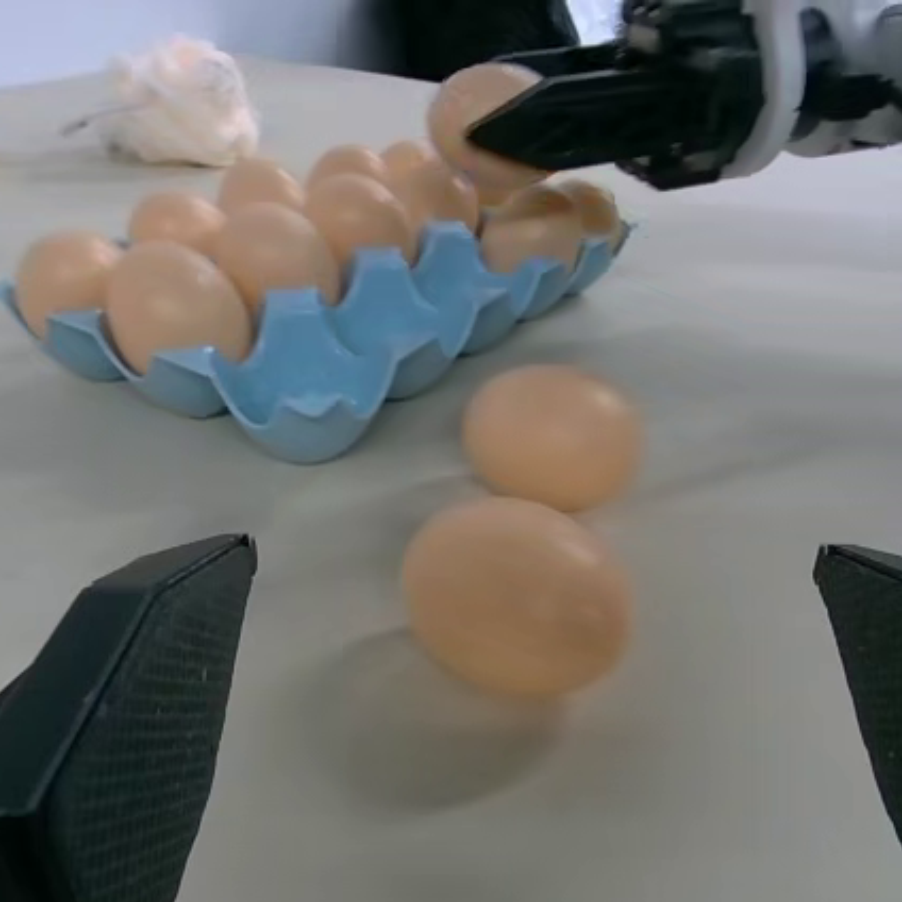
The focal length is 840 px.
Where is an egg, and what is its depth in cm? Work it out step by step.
Pixel: (64, 266)
Edge pixels: (16, 300), (118, 247)
Size in pixels = sqrt((118 - 16)^2 + (300 - 247)^2) = 115 px
True size ≈ 3.5 cm
Depth = focal length * true size / size in pixels = 840 * 3.5 / 115 = 25.6 cm
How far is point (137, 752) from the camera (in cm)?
6.9
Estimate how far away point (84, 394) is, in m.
0.280
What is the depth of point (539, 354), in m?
0.327
